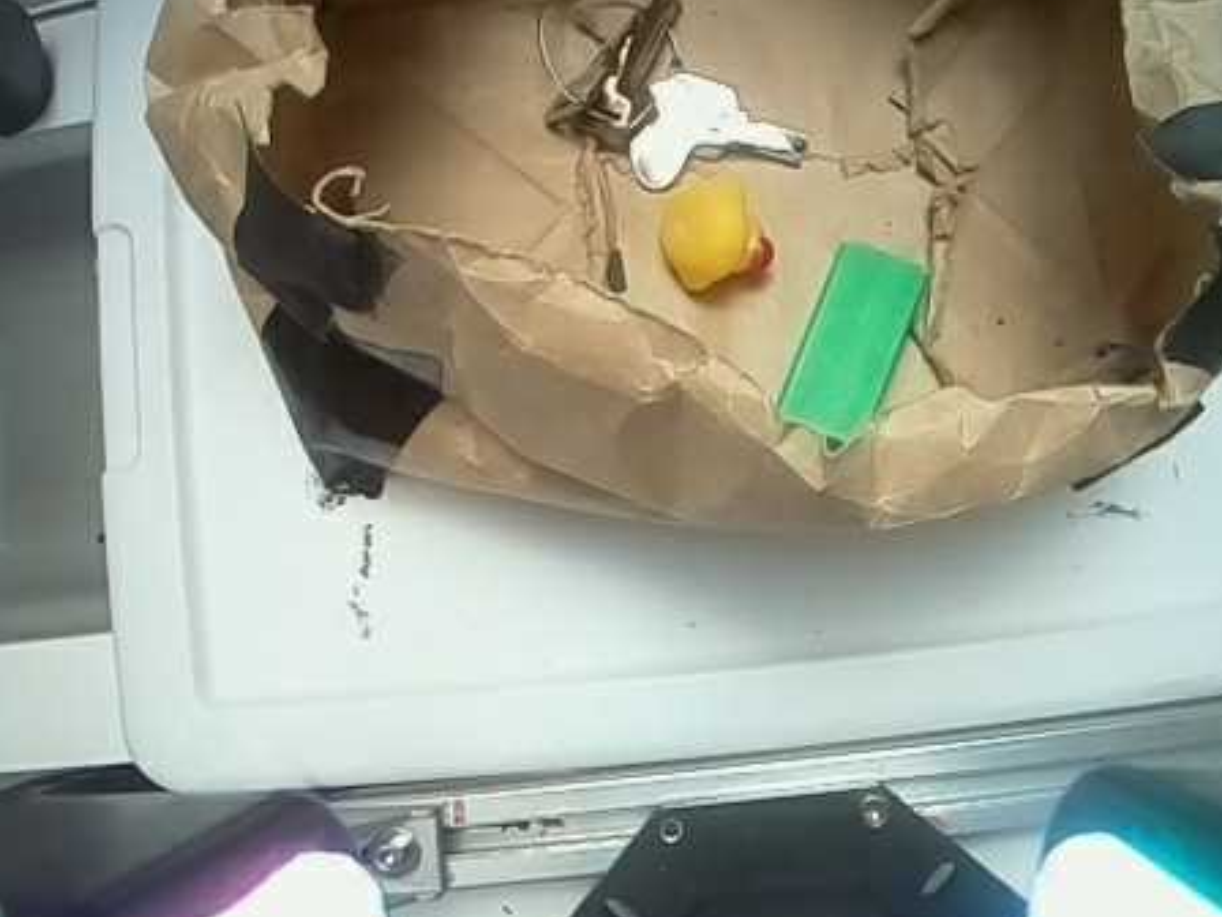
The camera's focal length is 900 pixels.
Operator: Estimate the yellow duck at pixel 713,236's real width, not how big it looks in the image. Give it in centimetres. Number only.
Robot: 2.9
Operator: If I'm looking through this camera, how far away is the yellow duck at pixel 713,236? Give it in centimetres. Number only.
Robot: 27.1
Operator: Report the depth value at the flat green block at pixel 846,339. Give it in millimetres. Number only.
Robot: 276
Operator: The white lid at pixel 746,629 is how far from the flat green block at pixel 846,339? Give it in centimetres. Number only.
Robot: 9.5
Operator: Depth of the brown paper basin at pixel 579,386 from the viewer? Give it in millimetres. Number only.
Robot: 190
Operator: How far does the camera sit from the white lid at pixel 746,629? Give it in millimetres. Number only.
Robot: 283
